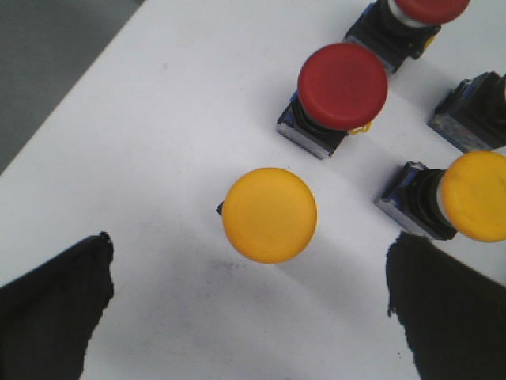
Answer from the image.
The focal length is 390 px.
**Was the camera aimed too far left to have the red button @ (342, 85) centred?
[a] yes
[b] no**
a

**When handing tools across in bottom-to-top image order, which of the yellow button @ (270, 214) or the red button @ (342, 85) passes over last?
[a] the yellow button
[b] the red button**
b

